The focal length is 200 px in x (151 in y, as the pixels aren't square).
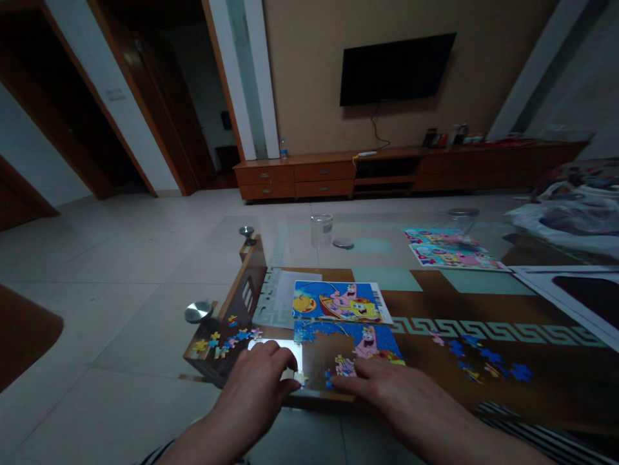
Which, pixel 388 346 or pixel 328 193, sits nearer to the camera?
pixel 388 346

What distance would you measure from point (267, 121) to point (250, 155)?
377mm

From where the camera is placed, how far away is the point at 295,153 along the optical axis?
5.893ft

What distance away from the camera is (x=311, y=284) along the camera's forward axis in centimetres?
43.0

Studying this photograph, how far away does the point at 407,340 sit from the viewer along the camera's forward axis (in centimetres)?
65.0

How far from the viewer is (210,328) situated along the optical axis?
402 mm

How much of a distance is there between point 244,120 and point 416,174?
1.50 m

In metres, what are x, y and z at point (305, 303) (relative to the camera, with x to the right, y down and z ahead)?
(-0.010, 0.177, 0.384)

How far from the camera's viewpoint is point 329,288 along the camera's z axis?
0.42 m

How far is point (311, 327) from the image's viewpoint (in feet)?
1.12

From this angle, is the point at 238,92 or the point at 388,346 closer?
the point at 388,346

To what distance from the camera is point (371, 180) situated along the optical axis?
5.598 ft

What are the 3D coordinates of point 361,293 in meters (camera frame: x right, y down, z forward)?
(0.097, 0.156, 0.414)

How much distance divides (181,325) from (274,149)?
1.81 metres

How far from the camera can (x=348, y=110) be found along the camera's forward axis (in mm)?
1645

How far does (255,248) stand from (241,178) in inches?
46.42

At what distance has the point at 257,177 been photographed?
1.60 meters

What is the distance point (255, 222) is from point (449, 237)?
1.22 m

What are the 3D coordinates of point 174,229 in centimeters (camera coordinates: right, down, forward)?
(-112.5, -3.4, 151.4)

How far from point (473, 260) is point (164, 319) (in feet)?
3.32
